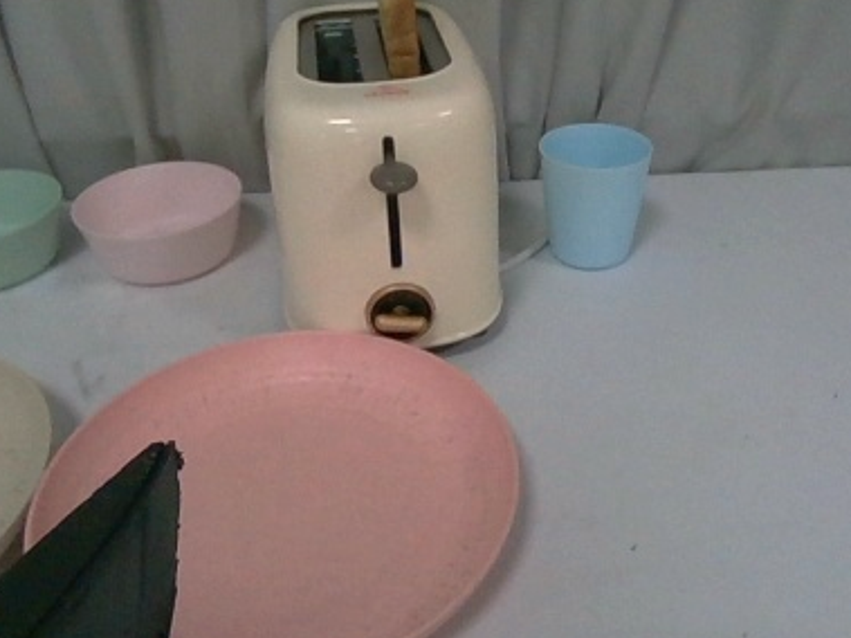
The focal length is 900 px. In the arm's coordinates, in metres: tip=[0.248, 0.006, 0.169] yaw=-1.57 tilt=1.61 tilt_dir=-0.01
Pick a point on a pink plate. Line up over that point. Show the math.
Pink plate: pixel (290, 506)
Going straight down, the gripper lands: below the picture
Offset right in the picture ≈ -0.088 m
Offset up in the picture ≈ 0.255 m
Picture right, in the arm's axes = (cos(yaw), sin(yaw)) = (cos(-1.57), sin(-1.57)) = (0.001, -1.000)
Picture up, in the arm's axes = (-sin(yaw), cos(yaw)) = (1.000, 0.001)
Move = offset right * picture right + offset up * picture up = -0.088 * (0.001, -1.000) + 0.255 * (1.000, 0.001) = (0.255, 0.088) m
Target = tip + move = (0.248, 0.006) + (0.255, 0.088) = (0.503, 0.094) m
Length of the move = sqrt(0.255^2 + 0.088^2) = 0.270 m
Lined up to begin with (within 0.02 m)? 0.270 >= 0.02, so no
